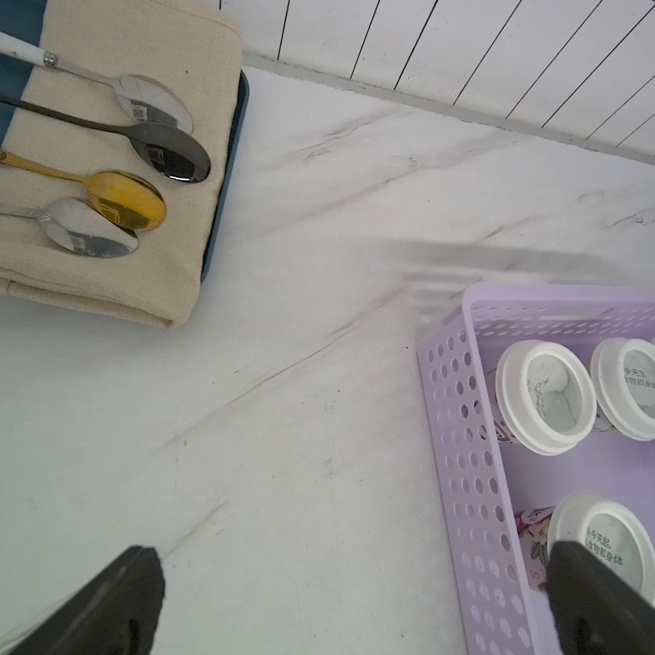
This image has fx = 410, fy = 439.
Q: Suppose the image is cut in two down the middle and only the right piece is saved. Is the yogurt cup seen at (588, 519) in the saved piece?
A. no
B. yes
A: B
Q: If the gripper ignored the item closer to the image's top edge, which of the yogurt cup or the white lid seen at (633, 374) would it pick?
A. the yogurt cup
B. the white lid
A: A
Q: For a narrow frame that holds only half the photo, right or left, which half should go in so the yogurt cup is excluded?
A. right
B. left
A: B
